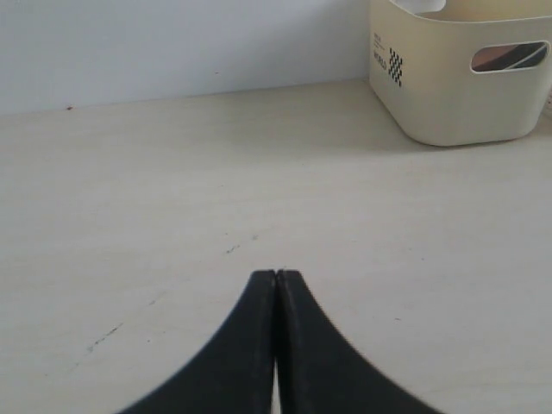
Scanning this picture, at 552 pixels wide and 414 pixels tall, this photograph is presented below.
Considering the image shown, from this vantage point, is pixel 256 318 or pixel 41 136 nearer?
pixel 256 318

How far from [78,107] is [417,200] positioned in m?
0.510

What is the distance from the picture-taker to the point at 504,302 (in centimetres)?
31.1

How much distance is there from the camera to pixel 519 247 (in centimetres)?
35.4

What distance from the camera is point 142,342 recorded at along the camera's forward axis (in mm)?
305

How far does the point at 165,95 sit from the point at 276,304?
59.7 cm

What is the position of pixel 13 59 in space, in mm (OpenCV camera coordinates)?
(-359, -177, 589)

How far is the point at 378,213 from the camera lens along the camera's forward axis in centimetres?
40.1

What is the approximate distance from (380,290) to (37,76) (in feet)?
1.820

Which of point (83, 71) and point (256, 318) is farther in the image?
point (83, 71)

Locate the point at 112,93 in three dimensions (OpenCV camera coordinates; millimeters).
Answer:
(-240, -140, 634)

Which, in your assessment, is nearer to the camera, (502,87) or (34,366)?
(34,366)

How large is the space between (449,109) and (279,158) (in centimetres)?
19.0

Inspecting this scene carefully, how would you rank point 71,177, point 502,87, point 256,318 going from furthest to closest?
point 71,177, point 502,87, point 256,318

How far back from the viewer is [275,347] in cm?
9.8

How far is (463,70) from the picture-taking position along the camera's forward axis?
0.422 m

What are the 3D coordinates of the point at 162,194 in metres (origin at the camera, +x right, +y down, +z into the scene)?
(-0.119, 0.007, 0.452)

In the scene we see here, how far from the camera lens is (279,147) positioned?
1.684 feet

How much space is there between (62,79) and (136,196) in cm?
27.8

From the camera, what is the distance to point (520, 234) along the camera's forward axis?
366 millimetres

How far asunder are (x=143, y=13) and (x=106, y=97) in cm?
14.0

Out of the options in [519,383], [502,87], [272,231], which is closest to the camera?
[519,383]

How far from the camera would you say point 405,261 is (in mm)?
349
